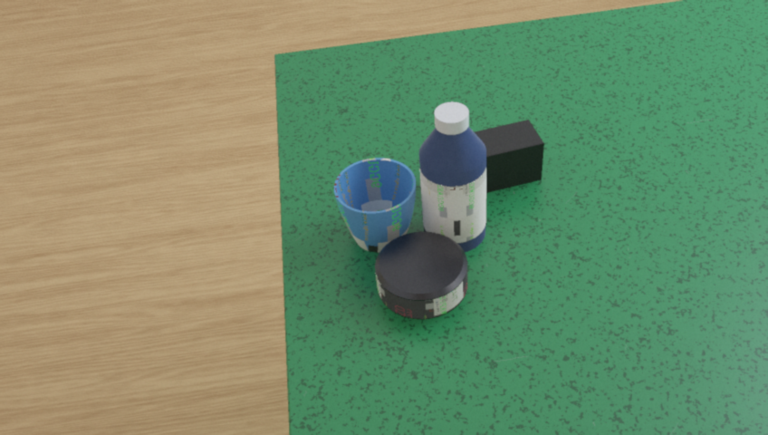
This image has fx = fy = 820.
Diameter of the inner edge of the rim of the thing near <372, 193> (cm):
7.4
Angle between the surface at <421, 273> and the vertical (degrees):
90
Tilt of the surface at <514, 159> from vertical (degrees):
0
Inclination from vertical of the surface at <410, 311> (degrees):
0
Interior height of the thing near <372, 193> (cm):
5.9
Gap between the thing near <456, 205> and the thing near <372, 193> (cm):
0.5
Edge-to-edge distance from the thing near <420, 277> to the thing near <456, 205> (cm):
0.5
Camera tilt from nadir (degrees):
46
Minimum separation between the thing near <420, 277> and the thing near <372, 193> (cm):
0.6
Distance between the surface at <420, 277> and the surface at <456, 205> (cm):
7.6
